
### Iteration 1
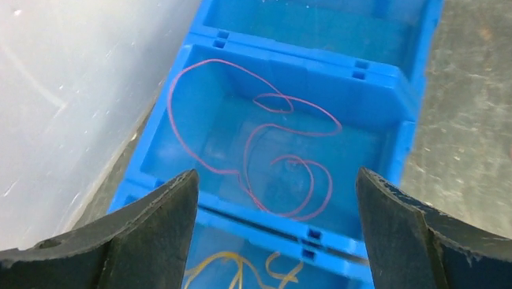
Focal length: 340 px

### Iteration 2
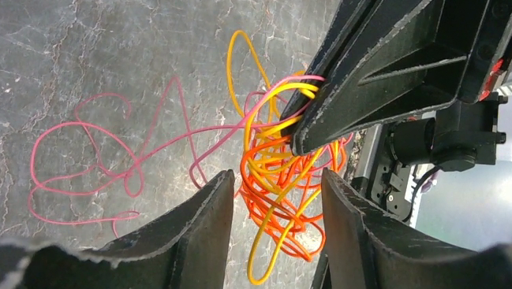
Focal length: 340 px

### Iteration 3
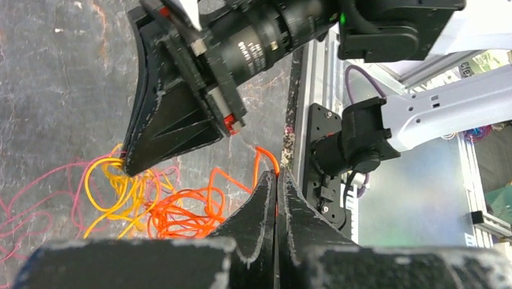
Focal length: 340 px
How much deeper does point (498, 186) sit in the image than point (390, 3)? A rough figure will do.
about 243 cm
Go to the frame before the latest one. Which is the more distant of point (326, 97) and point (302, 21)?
point (302, 21)
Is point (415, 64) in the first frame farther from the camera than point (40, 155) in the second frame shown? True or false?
true
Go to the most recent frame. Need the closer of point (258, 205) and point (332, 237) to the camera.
point (332, 237)
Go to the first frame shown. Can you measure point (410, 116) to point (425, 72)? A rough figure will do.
about 11 cm
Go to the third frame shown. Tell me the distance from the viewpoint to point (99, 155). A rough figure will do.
about 38 cm
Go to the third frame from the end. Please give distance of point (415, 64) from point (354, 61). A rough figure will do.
about 9 cm
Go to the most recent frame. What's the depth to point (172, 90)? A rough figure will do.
about 23 cm
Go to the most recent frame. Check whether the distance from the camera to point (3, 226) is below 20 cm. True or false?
false
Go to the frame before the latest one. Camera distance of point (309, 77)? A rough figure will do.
about 13 cm
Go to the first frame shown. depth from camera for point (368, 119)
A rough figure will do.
about 36 cm
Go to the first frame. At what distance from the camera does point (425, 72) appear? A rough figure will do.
about 40 cm
